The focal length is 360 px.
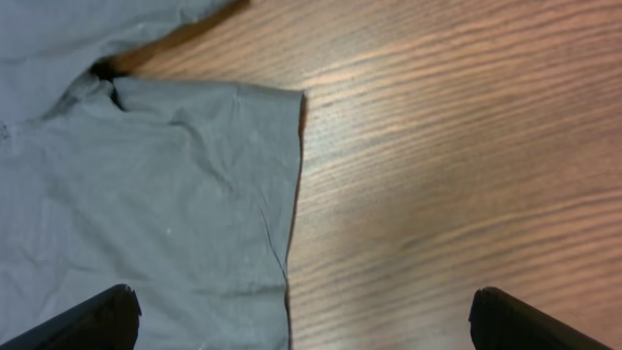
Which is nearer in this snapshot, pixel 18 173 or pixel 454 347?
pixel 454 347

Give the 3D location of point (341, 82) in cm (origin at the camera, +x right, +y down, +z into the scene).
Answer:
(2.7, -8.1, 31.3)

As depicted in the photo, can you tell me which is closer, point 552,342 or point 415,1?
point 552,342

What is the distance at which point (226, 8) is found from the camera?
0.324 metres

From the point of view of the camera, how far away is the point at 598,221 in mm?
290

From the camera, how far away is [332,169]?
31.7 centimetres

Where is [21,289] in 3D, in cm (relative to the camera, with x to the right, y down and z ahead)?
(-30.6, 12.1, 36.5)

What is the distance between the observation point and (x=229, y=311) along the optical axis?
331 mm

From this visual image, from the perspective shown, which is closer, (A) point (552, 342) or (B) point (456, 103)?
(A) point (552, 342)

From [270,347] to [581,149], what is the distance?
0.315m

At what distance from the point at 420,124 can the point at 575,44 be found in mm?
135

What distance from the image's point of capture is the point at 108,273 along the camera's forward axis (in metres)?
0.350

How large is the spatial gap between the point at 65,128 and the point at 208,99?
16.0 cm

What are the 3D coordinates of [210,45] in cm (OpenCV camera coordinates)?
(-9.4, -12.0, 32.8)

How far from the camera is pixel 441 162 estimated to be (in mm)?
305

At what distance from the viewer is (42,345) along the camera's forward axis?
6.1 cm

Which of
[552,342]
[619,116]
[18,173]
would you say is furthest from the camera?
[18,173]

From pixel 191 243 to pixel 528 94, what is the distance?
323mm

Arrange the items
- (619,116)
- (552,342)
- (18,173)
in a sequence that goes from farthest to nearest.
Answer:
(18,173) > (619,116) > (552,342)

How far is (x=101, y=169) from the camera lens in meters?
0.348

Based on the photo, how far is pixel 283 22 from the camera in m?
0.318

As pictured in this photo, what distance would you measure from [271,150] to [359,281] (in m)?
0.141

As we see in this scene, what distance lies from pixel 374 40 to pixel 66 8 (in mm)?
305
